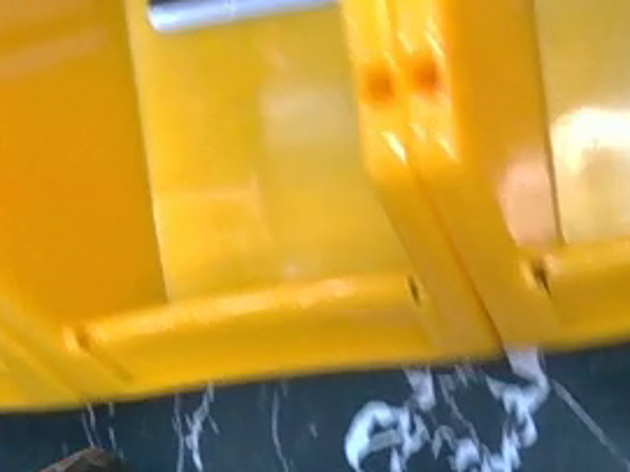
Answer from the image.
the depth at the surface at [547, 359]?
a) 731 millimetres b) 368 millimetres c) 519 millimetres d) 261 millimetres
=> d)
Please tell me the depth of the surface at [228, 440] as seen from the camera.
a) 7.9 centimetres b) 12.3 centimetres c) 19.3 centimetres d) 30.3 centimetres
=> d)
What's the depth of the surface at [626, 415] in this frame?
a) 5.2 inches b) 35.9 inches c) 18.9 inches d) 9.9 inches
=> d)
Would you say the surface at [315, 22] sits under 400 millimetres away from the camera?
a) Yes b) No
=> a)
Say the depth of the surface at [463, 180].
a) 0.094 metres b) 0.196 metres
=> b)
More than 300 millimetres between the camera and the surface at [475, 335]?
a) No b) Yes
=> a)
